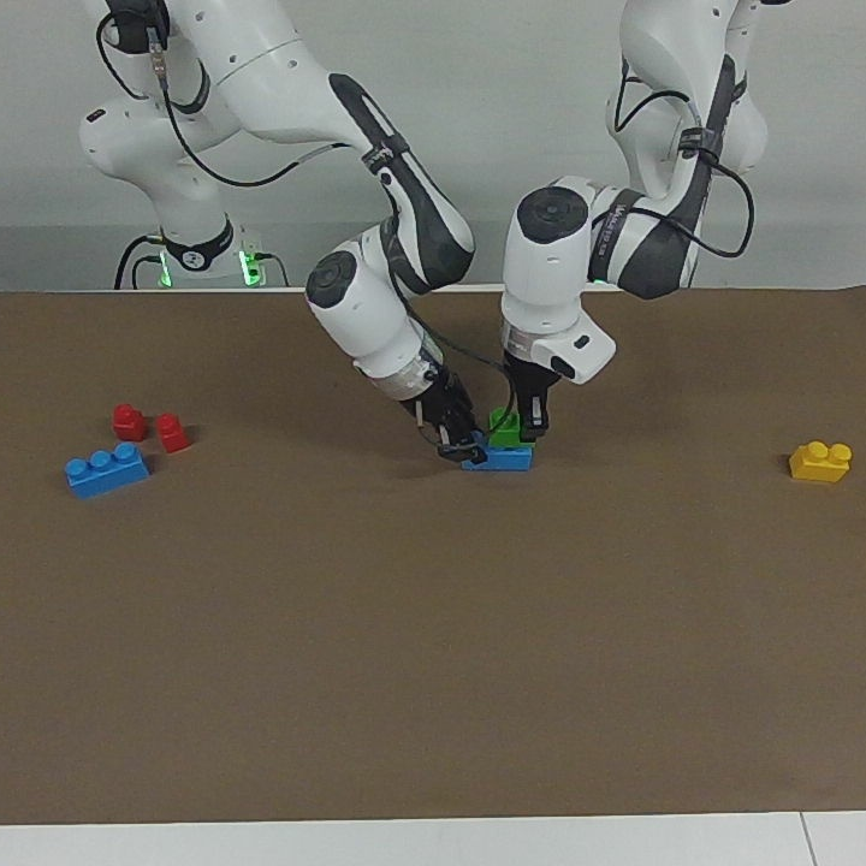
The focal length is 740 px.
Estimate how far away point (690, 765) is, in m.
0.82
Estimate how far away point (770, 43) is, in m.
1.57
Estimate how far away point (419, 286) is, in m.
0.86
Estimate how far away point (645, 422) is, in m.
1.10
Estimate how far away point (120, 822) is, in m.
0.78
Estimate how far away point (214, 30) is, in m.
0.76
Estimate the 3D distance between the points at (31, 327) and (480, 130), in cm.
105.7
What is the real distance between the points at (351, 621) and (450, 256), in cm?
45.3
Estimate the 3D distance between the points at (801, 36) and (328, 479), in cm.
139.2
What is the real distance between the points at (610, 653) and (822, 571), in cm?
30.9
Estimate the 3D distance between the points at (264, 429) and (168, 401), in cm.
15.7
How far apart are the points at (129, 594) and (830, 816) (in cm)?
84.0
